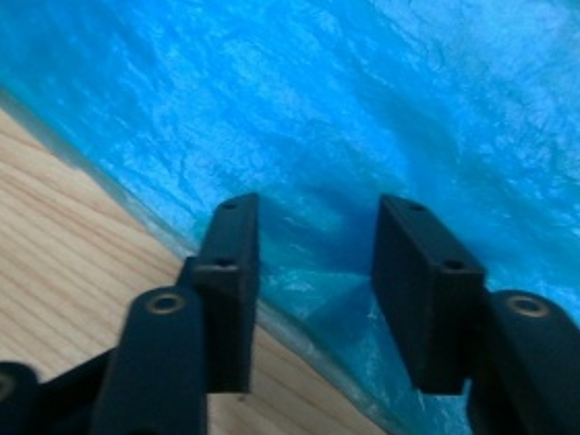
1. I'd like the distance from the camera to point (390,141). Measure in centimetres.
About 11.9 centimetres.
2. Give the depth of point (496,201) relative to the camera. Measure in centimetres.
About 10.9 centimetres.
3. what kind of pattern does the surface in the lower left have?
light wood grain lines
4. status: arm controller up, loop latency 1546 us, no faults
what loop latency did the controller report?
1546 us
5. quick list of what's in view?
Two dark gripper fingers, a crinkled blue plastic sheet or bag, and a pale wooden surface.
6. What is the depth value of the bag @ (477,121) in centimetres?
About 12.4 centimetres.
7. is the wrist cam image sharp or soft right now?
It's soft and a bit blurry, especially on the parts closest to the camera.
